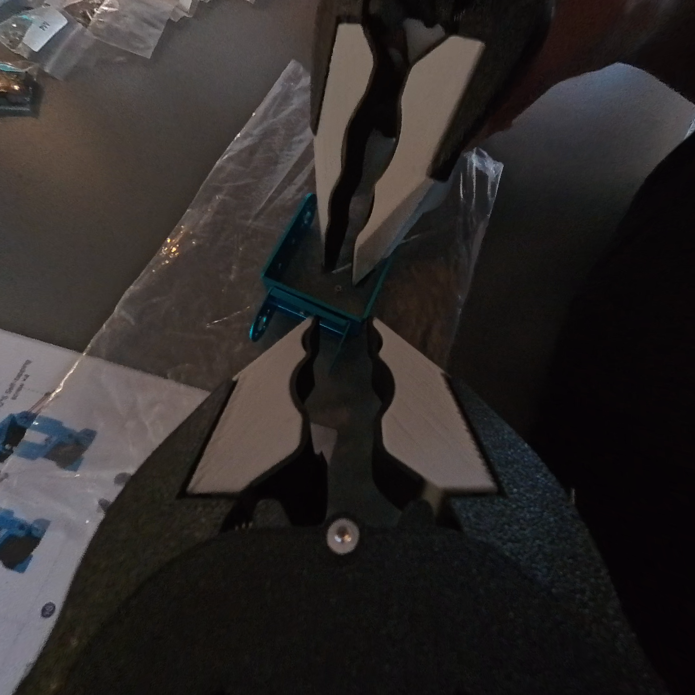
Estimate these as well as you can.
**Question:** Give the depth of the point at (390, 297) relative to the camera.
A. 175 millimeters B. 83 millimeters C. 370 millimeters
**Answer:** A

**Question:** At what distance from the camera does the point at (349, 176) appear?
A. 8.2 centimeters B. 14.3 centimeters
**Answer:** B

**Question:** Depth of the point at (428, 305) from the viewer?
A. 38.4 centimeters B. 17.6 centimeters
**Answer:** B

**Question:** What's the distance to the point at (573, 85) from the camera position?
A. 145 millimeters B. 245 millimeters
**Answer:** B

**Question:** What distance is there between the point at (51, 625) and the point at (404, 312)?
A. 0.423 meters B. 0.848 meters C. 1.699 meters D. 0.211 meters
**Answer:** D

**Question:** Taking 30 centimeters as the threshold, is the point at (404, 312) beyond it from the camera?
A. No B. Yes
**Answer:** A

